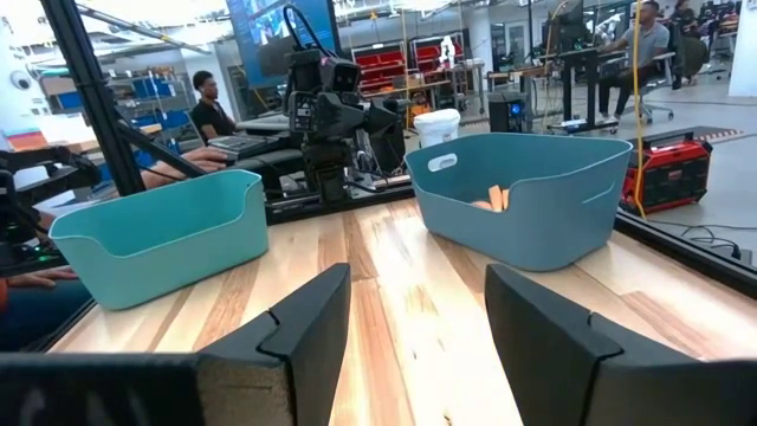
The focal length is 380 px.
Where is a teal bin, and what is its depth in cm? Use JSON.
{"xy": [552, 212], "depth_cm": 40.8}
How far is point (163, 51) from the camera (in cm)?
430.6
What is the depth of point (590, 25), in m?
4.10
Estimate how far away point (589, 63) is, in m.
4.06
